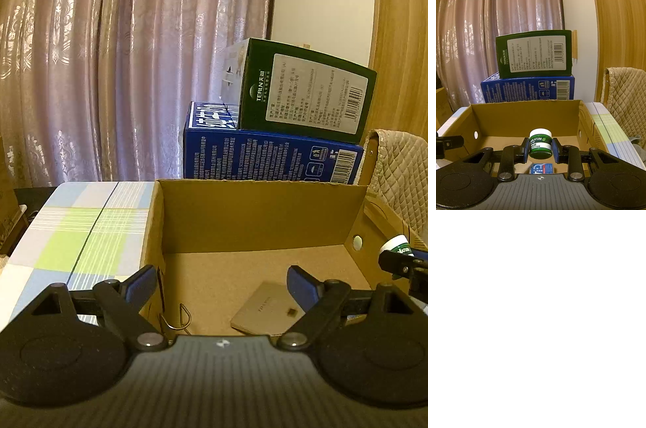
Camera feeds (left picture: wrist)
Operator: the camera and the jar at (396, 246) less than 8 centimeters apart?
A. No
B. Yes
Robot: A. No
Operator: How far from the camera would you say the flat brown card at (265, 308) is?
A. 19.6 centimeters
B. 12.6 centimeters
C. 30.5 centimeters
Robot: C. 30.5 centimeters
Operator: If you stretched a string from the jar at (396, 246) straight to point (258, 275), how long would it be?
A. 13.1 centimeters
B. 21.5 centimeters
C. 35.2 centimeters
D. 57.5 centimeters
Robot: B. 21.5 centimeters
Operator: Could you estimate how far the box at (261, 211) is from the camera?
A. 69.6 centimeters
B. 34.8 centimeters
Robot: B. 34.8 centimeters
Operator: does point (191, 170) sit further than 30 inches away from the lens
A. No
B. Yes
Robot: A. No
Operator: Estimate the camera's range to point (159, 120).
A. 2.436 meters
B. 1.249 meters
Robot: B. 1.249 meters
